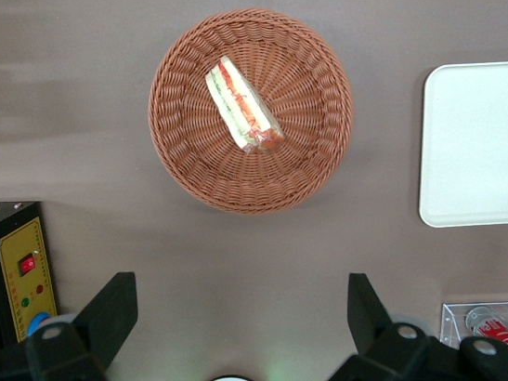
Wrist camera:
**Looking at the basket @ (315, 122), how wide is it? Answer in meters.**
Approximately 0.293 meters

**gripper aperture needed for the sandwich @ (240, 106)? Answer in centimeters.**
Approximately 5.5 centimeters

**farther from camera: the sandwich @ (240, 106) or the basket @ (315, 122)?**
The basket

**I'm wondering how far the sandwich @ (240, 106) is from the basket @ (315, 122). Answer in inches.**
Approximately 5.6 inches

